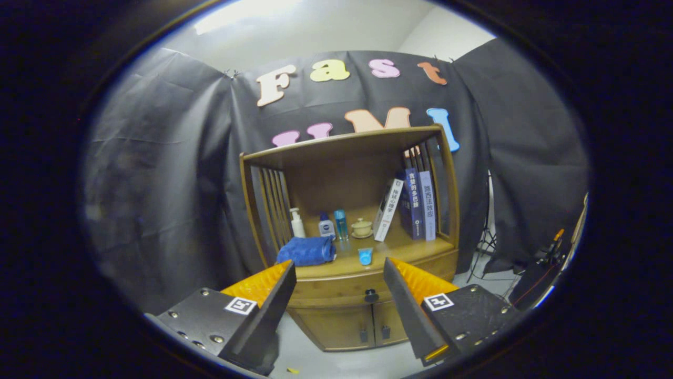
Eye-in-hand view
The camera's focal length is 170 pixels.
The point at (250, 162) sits 16.8 in from the camera.
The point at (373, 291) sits 15.5 in from the camera.
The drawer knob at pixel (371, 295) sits 15.1 in from the camera.
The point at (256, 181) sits 28.5 in from the camera.
